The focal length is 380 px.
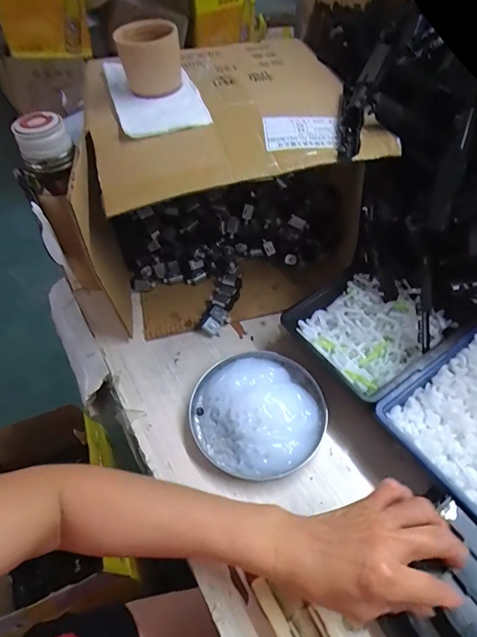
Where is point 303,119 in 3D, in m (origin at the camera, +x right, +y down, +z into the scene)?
(0.066, -0.201, 0.390)

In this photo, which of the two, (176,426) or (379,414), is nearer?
(379,414)

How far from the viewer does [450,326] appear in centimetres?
42.8

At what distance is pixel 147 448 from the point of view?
1.354ft

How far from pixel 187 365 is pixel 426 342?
0.276 metres

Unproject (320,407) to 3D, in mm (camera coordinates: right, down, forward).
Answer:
(90, 98, 424)

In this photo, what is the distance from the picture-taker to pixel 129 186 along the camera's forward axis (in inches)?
13.88

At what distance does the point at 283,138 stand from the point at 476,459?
0.347 meters

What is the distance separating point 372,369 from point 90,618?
44.2 centimetres

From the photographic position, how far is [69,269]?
1.720 ft

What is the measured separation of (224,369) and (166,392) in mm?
74

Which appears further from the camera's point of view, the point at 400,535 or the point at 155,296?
the point at 155,296

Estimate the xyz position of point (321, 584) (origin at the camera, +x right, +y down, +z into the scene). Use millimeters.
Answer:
(55, 178, 257)

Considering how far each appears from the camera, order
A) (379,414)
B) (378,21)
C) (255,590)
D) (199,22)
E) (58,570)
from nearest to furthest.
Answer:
(255,590)
(379,414)
(378,21)
(58,570)
(199,22)

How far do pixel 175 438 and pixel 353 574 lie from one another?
0.742 ft

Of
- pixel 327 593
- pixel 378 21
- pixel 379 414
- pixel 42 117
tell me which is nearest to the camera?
pixel 327 593

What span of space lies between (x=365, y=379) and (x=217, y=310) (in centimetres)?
20.2

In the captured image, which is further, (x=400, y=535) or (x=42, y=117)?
(x=42, y=117)

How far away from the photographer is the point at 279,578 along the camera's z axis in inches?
10.46

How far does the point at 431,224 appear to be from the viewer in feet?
1.286

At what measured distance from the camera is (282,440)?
1.295 feet

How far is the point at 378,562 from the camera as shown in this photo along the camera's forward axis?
0.813ft

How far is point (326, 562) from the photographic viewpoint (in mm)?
260
